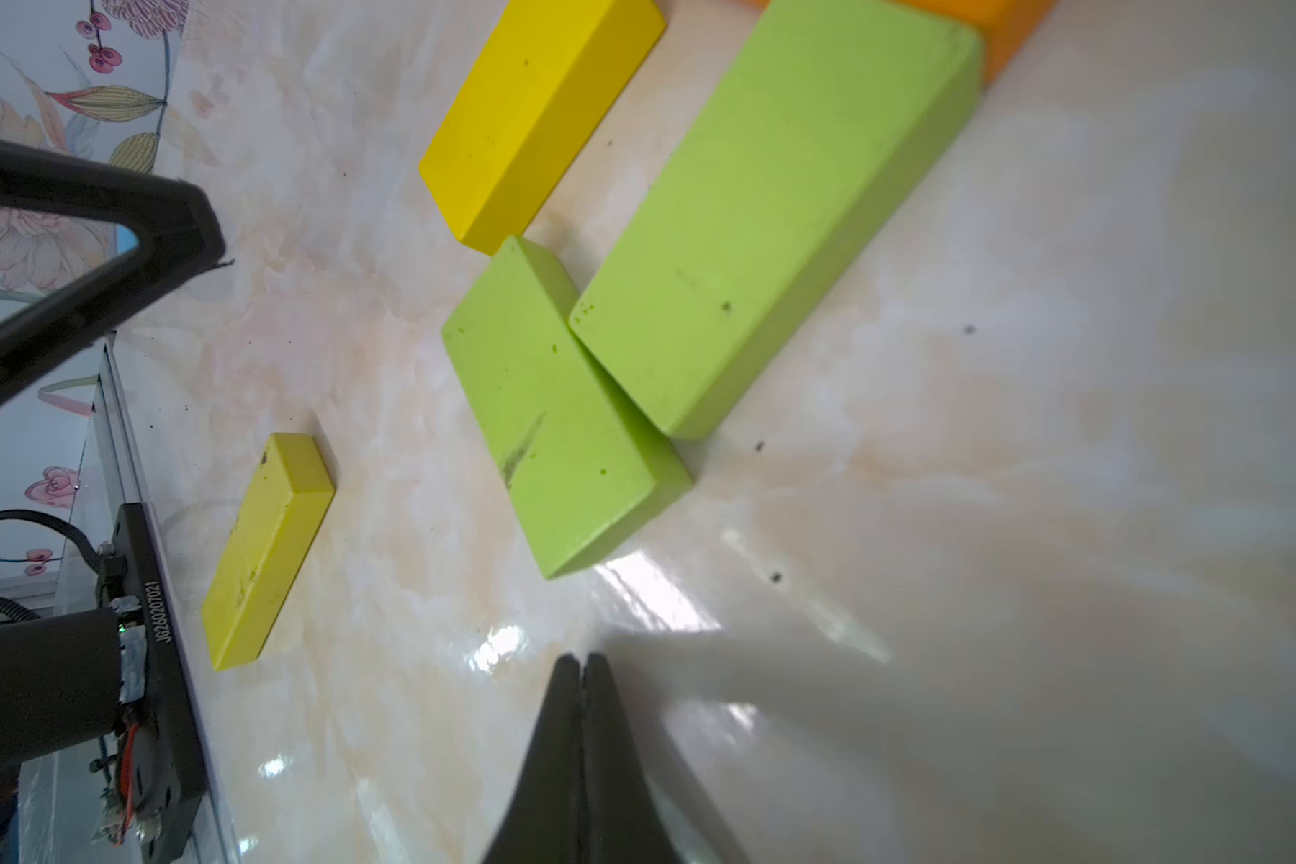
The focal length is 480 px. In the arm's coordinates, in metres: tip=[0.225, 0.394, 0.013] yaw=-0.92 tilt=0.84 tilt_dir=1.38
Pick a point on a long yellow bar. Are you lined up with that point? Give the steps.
Long yellow bar: at (268, 549)
Where the gripper would land if it went straight down: (603, 688)
Gap right in the image ≈ -0.131 m
Gap up in the image ≈ 0.017 m
Image right, in the arm's axes = (cos(yaw), sin(yaw)) = (cos(-0.92), sin(-0.92)) = (0.606, -0.796)
Image up, in the arm's axes = (-sin(yaw), cos(yaw)) = (0.796, 0.606)
Move = gap right × image right + gap up × image up = -0.131 × (0.606, -0.796) + 0.017 × (0.796, 0.606) = (-0.066, 0.115) m
Goal = tip + move = (0.225, 0.394) + (-0.066, 0.115) = (0.159, 0.509) m
Length of the move = √((-0.066)² + 0.115²) = 0.133 m
Lined up (within 0.02 m)? 0.133 ≥ 0.02, so no
